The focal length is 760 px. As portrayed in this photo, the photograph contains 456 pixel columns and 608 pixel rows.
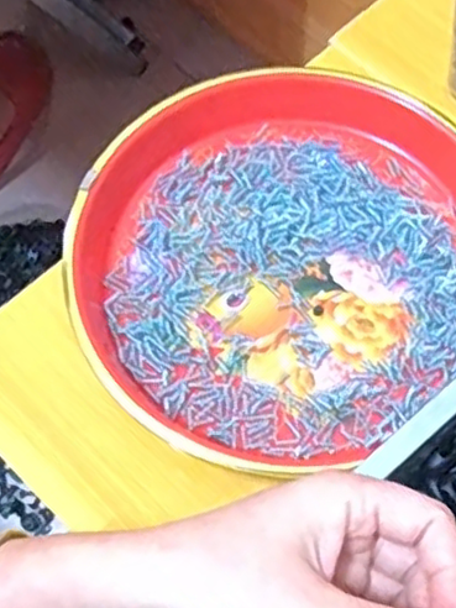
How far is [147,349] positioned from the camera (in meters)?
0.376

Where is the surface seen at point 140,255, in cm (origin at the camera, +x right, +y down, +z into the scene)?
(-4.5, -2.5, 40.5)

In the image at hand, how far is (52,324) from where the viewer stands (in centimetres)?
39.4

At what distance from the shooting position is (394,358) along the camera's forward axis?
0.372 meters

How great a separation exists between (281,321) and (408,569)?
15.5 centimetres

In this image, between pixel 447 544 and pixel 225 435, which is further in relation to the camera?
pixel 225 435

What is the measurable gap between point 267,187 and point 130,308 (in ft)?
0.332

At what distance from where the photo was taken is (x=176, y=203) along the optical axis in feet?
1.377

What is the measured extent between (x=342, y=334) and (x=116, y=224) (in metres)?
0.133

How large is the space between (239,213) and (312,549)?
0.212 m

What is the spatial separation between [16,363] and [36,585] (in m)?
0.154

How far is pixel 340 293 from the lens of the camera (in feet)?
1.291

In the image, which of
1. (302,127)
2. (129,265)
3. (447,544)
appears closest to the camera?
(447,544)

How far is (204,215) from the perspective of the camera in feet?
1.360

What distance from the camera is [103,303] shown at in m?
0.388

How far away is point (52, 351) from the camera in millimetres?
388

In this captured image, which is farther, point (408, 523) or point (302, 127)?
point (302, 127)

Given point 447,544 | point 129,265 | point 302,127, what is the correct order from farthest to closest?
point 302,127 > point 129,265 > point 447,544

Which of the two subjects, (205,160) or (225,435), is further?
(205,160)

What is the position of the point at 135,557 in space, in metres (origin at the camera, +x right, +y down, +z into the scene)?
(-0.031, 0.085, 0.248)

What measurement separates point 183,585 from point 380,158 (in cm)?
27.9

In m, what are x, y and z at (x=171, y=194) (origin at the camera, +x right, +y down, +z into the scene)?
(-0.030, -0.058, 0.423)

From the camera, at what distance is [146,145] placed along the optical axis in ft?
1.377
